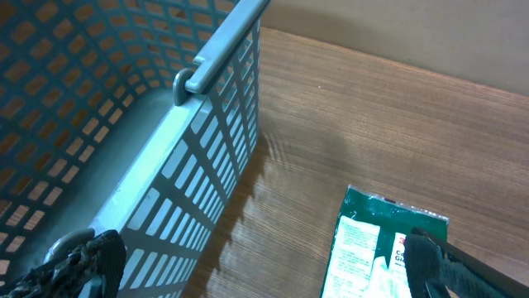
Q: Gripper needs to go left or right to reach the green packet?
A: Right.
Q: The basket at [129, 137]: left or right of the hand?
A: Left.
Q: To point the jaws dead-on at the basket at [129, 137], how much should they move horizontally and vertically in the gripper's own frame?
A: 22.3 centimetres left and 10.2 centimetres down.
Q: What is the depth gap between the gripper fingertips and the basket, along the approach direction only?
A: Approx. 32.9 centimetres.
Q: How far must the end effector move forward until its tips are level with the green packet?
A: Approx. 21.1 centimetres.
